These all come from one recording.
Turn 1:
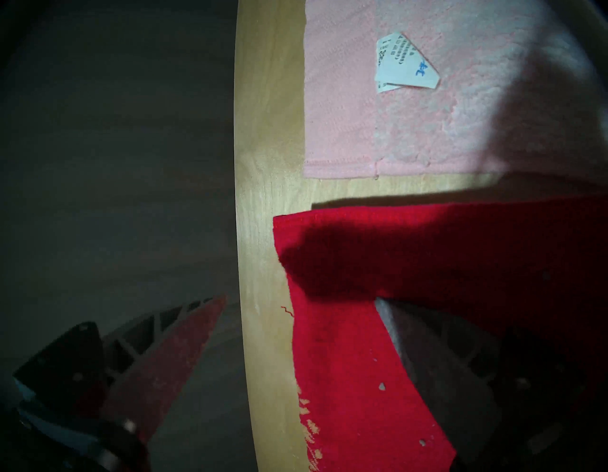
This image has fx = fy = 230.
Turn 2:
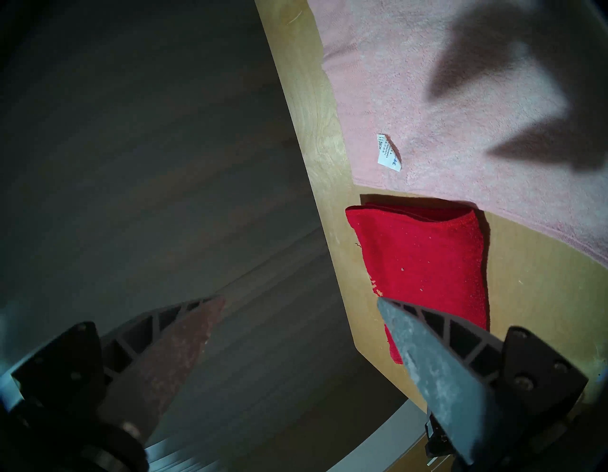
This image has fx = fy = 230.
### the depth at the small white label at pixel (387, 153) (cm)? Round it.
23

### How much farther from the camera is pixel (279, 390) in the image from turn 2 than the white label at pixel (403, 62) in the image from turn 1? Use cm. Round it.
147

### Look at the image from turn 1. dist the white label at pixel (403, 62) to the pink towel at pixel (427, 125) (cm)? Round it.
3

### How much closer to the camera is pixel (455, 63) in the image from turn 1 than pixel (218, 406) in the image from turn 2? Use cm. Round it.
122

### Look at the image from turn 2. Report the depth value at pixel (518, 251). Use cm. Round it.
18

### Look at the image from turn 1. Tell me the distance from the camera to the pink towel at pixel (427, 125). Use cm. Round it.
9

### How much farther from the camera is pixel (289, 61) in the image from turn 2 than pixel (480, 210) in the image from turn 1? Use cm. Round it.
22

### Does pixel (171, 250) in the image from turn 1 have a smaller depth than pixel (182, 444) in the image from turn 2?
Yes

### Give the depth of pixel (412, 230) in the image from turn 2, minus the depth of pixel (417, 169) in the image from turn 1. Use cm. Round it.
14

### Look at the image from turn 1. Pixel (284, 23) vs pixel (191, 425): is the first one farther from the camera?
No

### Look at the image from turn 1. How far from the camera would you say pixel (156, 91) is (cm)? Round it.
58

